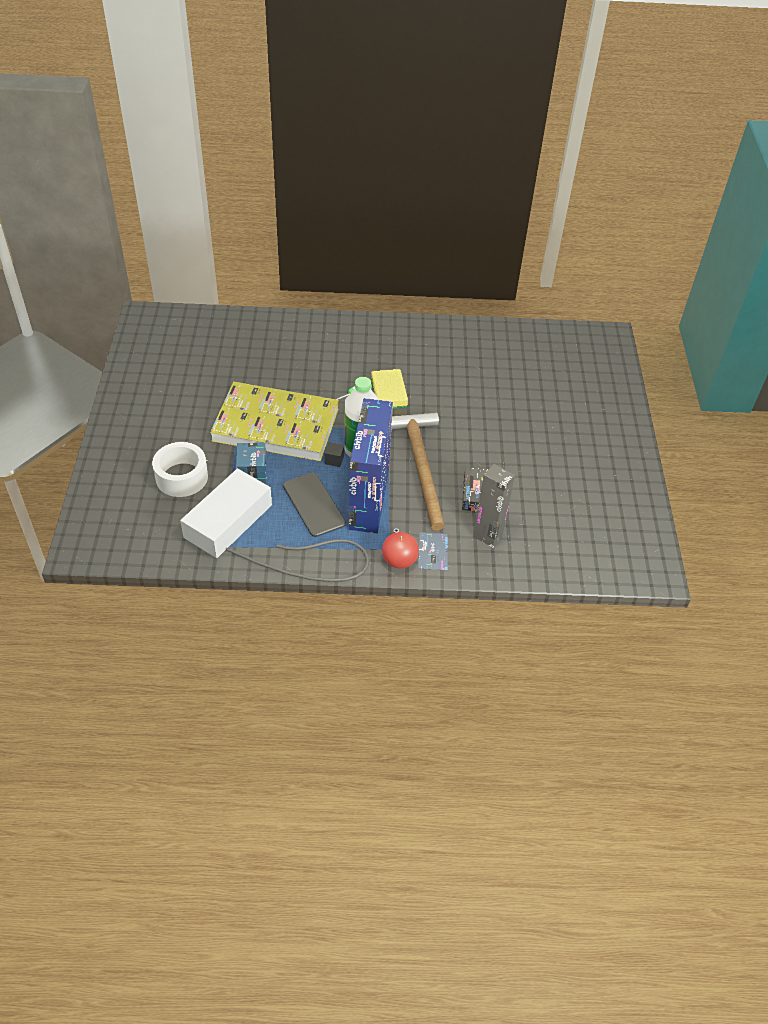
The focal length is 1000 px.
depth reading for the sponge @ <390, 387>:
7 feet
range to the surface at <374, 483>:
6 feet
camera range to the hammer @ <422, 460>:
7 feet
